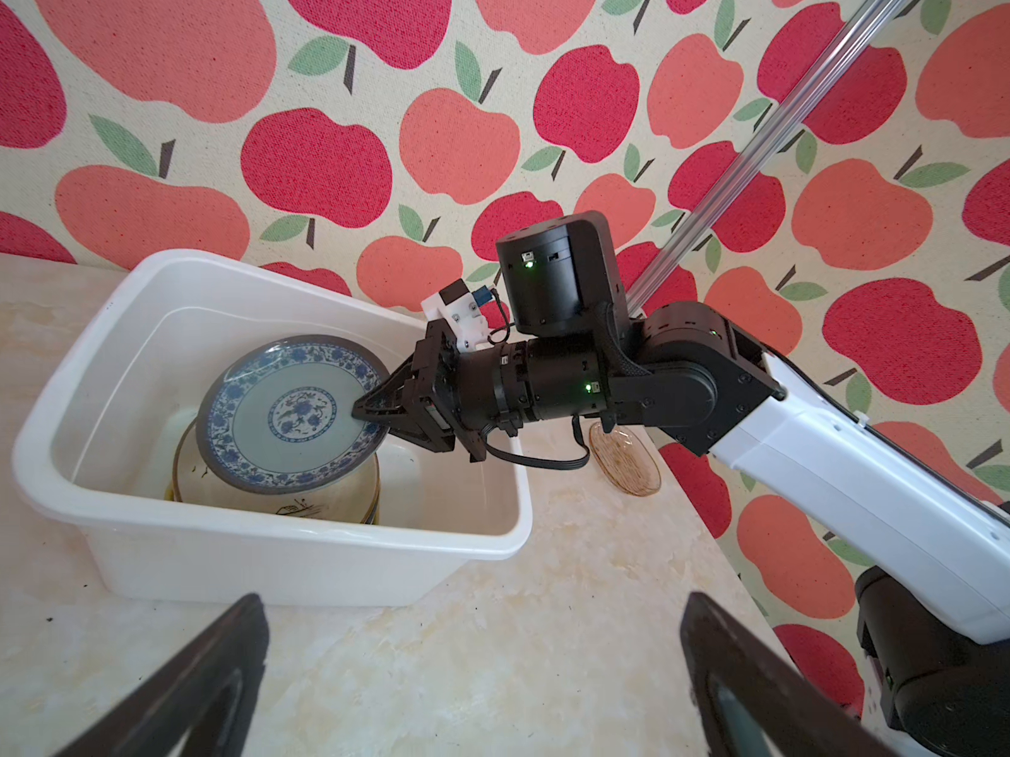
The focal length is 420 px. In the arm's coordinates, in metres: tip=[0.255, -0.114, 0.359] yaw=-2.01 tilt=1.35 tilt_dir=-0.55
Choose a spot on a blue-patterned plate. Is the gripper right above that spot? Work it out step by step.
Blue-patterned plate: pixel (283, 440)
Going straight down, the gripper lands: below the picture
Offset right in the picture ≈ -0.065 m
Offset up in the picture ≈ 0.192 m
Picture right, in the arm's axes = (cos(yaw), sin(yaw)) = (cos(-2.01), sin(-2.01)) = (-0.425, -0.905)
Picture up, in the arm's axes = (-sin(yaw), cos(yaw)) = (0.905, -0.425)
Move = offset right * picture right + offset up * picture up = -0.065 * (-0.425, -0.905) + 0.192 * (0.905, -0.425) = (0.201, -0.023) m
Goal = tip + move = (0.255, -0.114) + (0.201, -0.023) = (0.456, -0.137) m
Length of the move = sqrt(0.201^2 + (-0.023)^2) = 0.202 m
Lined up (within 0.02 m)? 0.202 >= 0.02, so no
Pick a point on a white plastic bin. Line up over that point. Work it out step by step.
White plastic bin: pixel (195, 308)
Going straight down, the gripper lands: below the picture
Offset right in the picture ≈ -0.176 m
Offset up in the picture ≈ 0.290 m
Picture right, in the arm's axes = (cos(yaw), sin(yaw)) = (cos(-2.01), sin(-2.01)) = (-0.425, -0.905)
Picture up, in the arm's axes = (-sin(yaw), cos(yaw)) = (0.905, -0.425)
Move = offset right * picture right + offset up * picture up = -0.176 * (-0.425, -0.905) + 0.290 * (0.905, -0.425) = (0.337, 0.036) m
Goal = tip + move = (0.255, -0.114) + (0.337, 0.036) = (0.592, -0.078) m
Length of the move = sqrt(0.337^2 + 0.036^2) = 0.339 m
Lined up before the move (within 0.02 m)? 0.339 >= 0.02, so no
